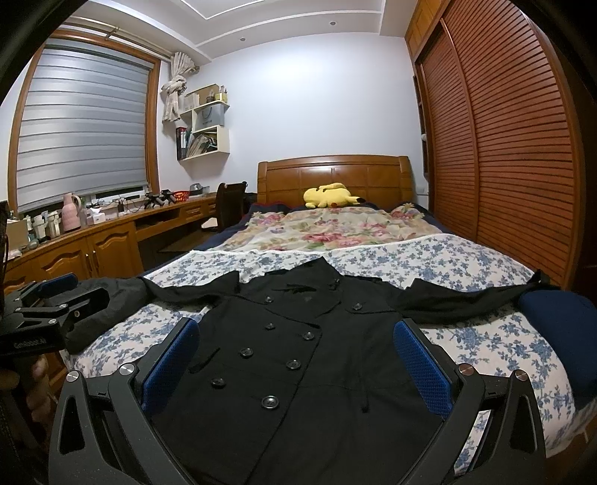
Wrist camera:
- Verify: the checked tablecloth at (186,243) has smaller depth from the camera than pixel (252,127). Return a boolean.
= not visible
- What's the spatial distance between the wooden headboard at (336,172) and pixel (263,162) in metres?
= 0.71
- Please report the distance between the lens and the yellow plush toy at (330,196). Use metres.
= 1.80
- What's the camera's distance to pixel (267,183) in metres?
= 2.07
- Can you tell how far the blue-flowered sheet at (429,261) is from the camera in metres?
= 0.68
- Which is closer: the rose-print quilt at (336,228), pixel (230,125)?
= rose-print quilt at (336,228)
